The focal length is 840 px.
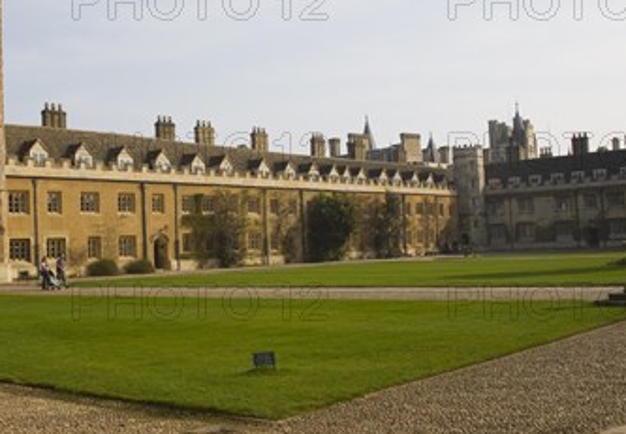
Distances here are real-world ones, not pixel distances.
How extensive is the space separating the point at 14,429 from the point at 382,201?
68.9 m

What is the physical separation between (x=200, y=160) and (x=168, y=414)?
54120 millimetres

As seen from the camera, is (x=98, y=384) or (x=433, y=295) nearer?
(x=98, y=384)

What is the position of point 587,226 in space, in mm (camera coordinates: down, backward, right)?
(884, -80554, 25499)

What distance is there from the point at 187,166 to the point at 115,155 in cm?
708

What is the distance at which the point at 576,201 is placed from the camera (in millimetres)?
81317

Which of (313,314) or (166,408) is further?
(313,314)

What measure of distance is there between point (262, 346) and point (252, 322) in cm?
400

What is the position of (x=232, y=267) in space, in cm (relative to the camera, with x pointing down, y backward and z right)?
(360, -5943, -574)

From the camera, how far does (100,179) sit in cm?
5344

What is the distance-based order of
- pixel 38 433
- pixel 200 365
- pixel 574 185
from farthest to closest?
pixel 574 185 > pixel 200 365 > pixel 38 433

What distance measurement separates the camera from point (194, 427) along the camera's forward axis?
8.51 m

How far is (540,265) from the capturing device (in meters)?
41.7

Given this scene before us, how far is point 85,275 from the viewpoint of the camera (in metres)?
50.6

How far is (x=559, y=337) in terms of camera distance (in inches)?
567

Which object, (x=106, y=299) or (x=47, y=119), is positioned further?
(x=47, y=119)

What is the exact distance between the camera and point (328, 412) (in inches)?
355

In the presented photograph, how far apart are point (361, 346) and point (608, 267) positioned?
2452cm

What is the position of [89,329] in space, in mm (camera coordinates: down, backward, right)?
(2403, -17666, -4761)

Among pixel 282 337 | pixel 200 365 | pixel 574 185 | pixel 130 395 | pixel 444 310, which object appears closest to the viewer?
pixel 130 395

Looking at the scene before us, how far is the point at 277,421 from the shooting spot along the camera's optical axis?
339 inches

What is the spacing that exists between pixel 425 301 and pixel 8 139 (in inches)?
1434

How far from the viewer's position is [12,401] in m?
10.2
